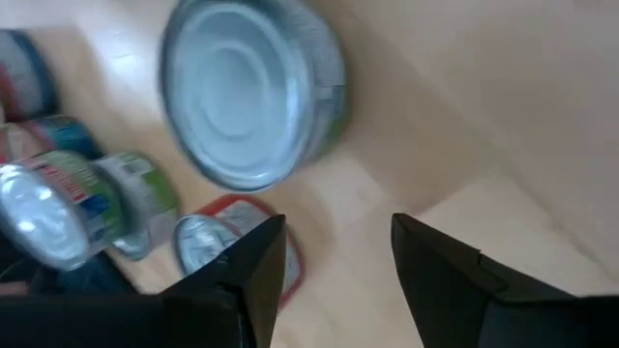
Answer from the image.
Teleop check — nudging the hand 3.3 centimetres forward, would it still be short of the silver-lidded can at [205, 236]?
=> Yes.
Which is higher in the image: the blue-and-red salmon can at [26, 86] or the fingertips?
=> The blue-and-red salmon can at [26, 86].
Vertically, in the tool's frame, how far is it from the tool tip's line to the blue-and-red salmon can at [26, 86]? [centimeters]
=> 3.2 centimetres up.
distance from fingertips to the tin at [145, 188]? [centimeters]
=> 17.0 centimetres.
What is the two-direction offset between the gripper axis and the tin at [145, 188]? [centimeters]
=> 12.5 centimetres left; 3.4 centimetres down.
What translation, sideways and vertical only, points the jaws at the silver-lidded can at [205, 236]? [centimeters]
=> 7.1 centimetres left; 4.6 centimetres down.
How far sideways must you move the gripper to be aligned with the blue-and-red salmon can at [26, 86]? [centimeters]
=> 24.1 centimetres left.
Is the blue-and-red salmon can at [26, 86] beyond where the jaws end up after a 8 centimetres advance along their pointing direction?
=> Yes.
